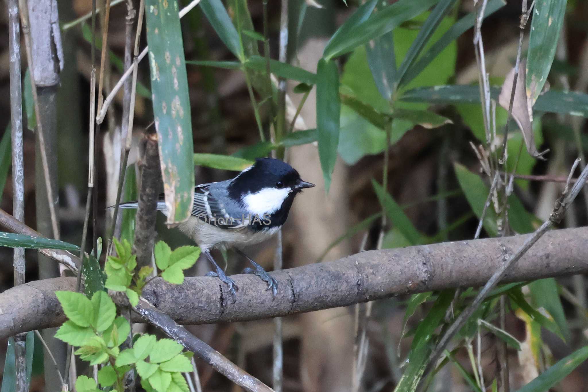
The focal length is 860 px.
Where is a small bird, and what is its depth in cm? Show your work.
Pixel: (241, 212)
Edge pixels: (197, 243), (299, 175)
Span in the image = √((299 - 197)² + (243 - 175)²) = 123 px
True span ≈ 6.6 cm
Distance from the camera = focal length × true span / span in the image = 860 × 6.6 / 123 = 46.1 cm
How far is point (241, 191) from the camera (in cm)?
47.4
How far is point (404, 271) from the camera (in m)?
0.392
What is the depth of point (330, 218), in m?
0.554
